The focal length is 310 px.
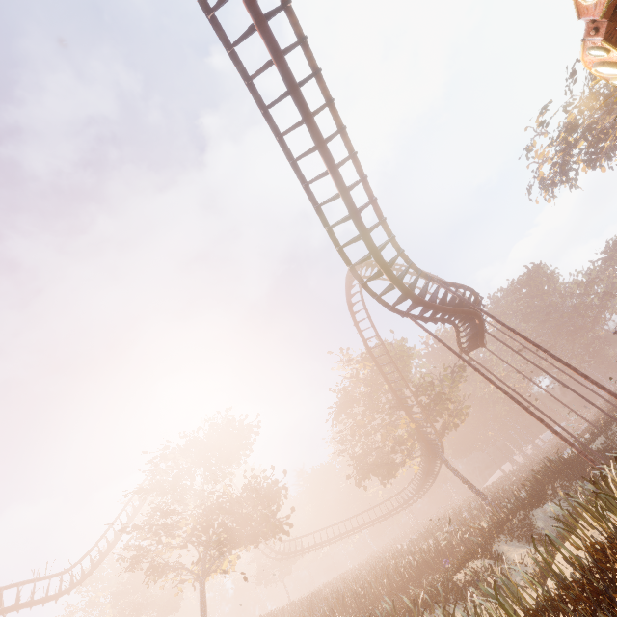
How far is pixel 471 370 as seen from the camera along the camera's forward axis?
72.0 meters

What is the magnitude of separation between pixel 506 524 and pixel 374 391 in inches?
647

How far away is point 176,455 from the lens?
899 inches

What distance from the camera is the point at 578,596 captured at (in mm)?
4441

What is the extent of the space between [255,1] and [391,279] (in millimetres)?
9654

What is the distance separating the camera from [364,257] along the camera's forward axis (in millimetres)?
12641

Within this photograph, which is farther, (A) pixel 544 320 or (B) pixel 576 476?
(A) pixel 544 320

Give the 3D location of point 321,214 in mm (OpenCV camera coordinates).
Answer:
(520, -3754, 12320)

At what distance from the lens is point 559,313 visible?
240 feet

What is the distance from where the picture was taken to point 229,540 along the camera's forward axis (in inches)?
781

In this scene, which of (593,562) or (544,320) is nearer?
(593,562)

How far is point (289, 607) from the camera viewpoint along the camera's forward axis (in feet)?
112

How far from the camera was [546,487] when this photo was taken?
17484 mm

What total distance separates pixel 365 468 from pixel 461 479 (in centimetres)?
890

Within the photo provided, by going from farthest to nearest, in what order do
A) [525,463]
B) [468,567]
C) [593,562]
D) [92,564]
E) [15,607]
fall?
[525,463] > [92,564] > [15,607] > [468,567] > [593,562]

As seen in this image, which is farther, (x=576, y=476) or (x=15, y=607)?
(x=15, y=607)

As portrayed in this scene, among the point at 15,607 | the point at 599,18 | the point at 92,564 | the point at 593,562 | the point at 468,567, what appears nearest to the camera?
the point at 599,18

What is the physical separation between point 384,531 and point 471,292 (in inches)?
3234

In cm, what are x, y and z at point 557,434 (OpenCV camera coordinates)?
(861, 435, 1066)

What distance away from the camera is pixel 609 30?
140 inches

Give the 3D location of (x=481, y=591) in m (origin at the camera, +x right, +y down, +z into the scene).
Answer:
(6.89, 11.26, 12.28)

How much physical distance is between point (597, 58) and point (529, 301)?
78.6m

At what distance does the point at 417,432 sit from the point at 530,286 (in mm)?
57521
